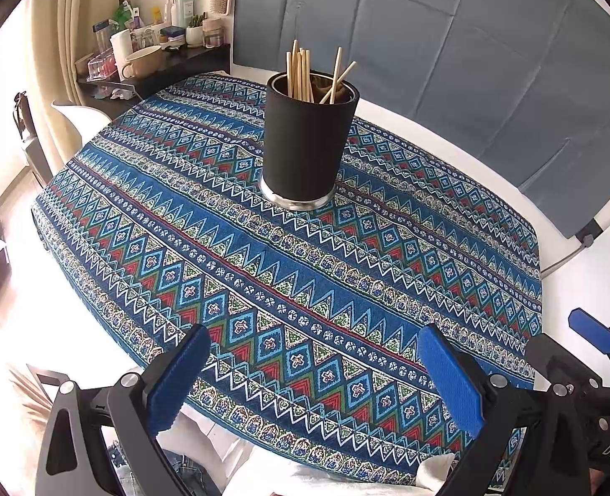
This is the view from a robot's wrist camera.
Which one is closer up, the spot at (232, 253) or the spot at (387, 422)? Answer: spot at (387, 422)
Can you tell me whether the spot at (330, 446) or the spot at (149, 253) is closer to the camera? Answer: spot at (330, 446)
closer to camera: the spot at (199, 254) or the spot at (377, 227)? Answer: spot at (199, 254)
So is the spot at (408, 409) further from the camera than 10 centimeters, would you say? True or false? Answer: True
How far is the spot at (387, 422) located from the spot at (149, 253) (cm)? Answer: 36.1
